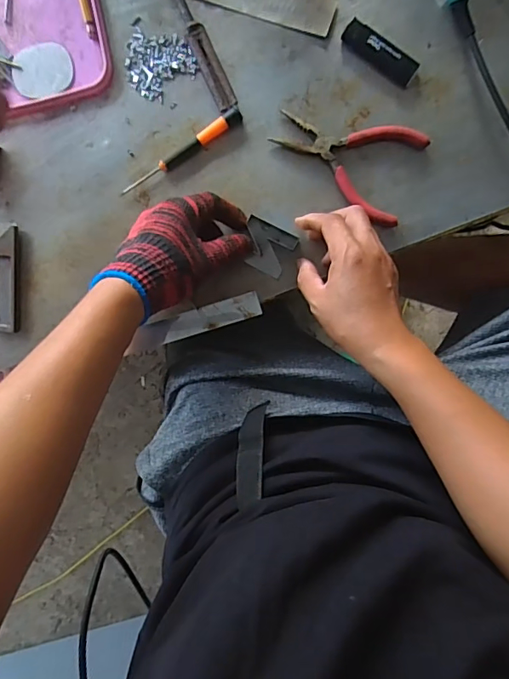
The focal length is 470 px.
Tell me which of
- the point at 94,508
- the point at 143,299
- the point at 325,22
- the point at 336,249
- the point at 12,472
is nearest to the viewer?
the point at 12,472

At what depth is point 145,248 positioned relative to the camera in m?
0.391

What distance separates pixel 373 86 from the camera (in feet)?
1.550

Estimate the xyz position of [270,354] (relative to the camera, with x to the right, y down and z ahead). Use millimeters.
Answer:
(18, 17, 533)

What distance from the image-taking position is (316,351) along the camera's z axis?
0.540m

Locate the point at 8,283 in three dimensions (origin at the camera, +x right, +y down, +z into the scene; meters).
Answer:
(-0.260, -0.059, 0.500)

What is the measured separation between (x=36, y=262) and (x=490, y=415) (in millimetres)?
461

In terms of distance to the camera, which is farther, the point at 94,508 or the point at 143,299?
the point at 94,508

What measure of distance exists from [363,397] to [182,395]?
0.634 feet

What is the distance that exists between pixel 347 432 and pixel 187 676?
0.882 feet

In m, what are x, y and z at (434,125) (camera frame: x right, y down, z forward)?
(0.179, -0.213, 0.471)

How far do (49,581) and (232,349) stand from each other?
1219 mm

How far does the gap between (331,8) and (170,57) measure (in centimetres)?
16.4

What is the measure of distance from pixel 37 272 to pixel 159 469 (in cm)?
24.5

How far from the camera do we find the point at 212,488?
43.5 centimetres

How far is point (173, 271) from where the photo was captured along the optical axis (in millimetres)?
393

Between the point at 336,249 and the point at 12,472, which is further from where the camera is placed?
the point at 336,249

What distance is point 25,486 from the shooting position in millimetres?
275

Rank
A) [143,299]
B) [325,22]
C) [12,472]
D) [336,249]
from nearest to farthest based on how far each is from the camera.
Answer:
[12,472]
[143,299]
[336,249]
[325,22]

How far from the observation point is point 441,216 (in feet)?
1.583

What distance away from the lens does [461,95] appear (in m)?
0.468

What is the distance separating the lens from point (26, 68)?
479 mm
